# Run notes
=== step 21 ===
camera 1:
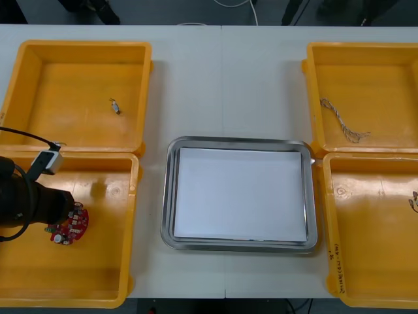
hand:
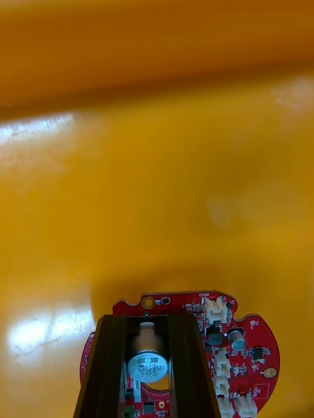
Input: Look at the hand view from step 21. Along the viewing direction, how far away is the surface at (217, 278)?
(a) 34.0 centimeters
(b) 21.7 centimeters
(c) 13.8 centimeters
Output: c
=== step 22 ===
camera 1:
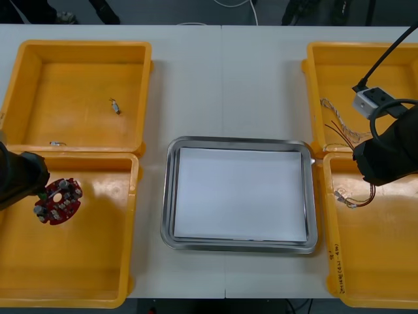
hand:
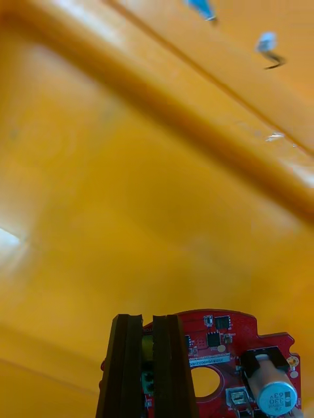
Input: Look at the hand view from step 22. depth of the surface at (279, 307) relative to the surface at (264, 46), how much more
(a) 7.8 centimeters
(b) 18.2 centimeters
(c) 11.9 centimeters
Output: a
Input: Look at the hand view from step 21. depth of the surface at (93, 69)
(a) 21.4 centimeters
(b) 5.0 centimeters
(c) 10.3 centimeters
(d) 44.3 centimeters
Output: c
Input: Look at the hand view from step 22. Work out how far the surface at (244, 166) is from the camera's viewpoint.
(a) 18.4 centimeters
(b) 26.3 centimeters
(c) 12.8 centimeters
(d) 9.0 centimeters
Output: a
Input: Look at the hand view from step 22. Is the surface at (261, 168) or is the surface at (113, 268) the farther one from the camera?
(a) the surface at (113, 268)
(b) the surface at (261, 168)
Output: a
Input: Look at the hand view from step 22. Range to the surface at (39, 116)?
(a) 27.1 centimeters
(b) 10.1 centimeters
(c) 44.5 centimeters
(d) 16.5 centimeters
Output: d
